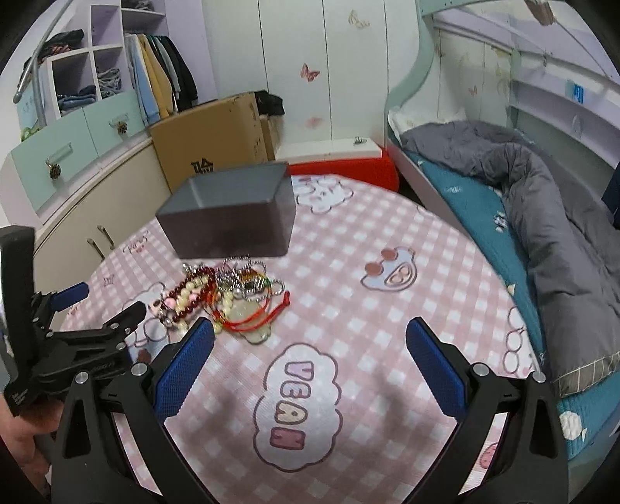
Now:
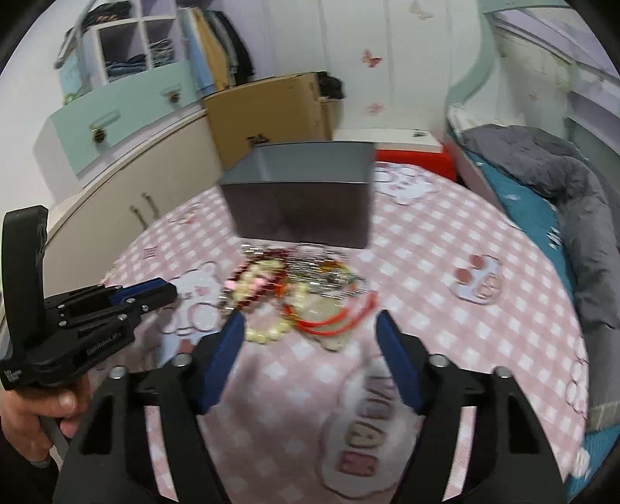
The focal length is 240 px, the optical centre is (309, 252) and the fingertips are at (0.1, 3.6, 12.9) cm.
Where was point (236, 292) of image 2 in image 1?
[176, 307]
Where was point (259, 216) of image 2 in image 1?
[194, 239]
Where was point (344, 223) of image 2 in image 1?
[262, 237]
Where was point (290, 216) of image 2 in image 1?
[220, 236]
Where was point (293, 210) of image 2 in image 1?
[222, 231]
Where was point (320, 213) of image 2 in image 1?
[240, 230]
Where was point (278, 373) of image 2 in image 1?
[215, 367]
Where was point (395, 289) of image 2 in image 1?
[309, 287]
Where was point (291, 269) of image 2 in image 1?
[218, 281]
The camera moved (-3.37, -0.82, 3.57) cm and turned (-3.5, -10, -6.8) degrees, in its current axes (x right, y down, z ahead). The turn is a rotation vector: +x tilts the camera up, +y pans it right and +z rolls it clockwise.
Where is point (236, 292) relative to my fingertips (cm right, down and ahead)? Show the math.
Same point in image 1: (176, 307)
Lens distortion: too large to triangulate
Depth by eye ≈ 18.7 cm
Right of the camera ≈ -5.9 cm
Down from the camera ≈ 3.2 cm
From the fingertips = (right, down, depth) - fingertips = (-5.9, 3.2, 18.7) - (0.1, 3.6, 12.9) = (-6.0, -0.4, 5.8) cm
Between the fingers? no
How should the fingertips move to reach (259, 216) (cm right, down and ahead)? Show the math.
Same point in image 1: (194, 239)
Lens distortion: too large to triangulate
Depth by eye ≈ 22.5 cm
Right of the camera ≈ -4.8 cm
Down from the camera ≈ -3.5 cm
From the fingertips = (right, down, depth) - fingertips = (-4.8, -3.5, 22.5) - (0.1, 3.6, 12.9) = (-4.9, -7.1, 9.6) cm
Between the fingers? no
